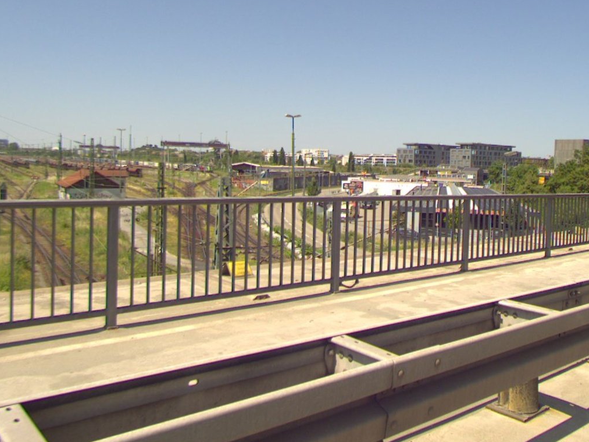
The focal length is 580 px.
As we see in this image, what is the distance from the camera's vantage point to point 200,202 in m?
5.00

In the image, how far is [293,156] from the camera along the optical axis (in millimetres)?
36889

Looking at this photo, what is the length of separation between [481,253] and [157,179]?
35492 mm

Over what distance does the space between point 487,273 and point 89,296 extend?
3914 centimetres

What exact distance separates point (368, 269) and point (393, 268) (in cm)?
35

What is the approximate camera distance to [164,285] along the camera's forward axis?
42350 millimetres

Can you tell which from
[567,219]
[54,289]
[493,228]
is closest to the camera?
[493,228]

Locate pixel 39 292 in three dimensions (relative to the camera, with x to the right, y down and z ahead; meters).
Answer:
(-16.54, 4.39, 39.01)

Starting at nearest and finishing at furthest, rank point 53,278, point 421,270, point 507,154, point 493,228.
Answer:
point 421,270 < point 493,228 < point 507,154 < point 53,278

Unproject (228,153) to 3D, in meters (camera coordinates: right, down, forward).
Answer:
(-7.06, -7.05, 62.59)

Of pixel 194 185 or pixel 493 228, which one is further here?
pixel 194 185

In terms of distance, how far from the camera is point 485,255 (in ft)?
28.6

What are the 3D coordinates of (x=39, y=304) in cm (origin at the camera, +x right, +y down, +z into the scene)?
(-1631, 507, 3860)

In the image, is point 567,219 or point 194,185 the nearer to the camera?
point 567,219

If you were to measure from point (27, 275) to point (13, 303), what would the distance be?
12132mm

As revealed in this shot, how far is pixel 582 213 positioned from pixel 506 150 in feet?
70.5

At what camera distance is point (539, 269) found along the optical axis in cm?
779

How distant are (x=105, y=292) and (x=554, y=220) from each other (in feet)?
129

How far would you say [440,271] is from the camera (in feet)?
24.5

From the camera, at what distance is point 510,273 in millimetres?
7440

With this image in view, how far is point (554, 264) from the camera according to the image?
26.9 ft

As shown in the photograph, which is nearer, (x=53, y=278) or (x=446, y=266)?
(x=446, y=266)

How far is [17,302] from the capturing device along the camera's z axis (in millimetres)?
37831
